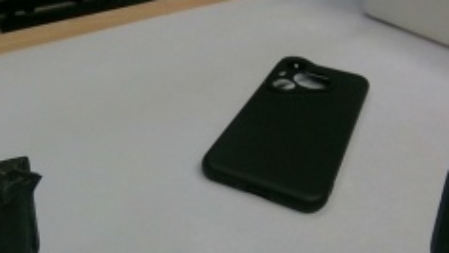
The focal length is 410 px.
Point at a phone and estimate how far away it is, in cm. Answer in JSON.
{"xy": [274, 155], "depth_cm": 25.3}
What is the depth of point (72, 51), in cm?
38.4
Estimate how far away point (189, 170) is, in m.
0.26
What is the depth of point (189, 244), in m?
0.21
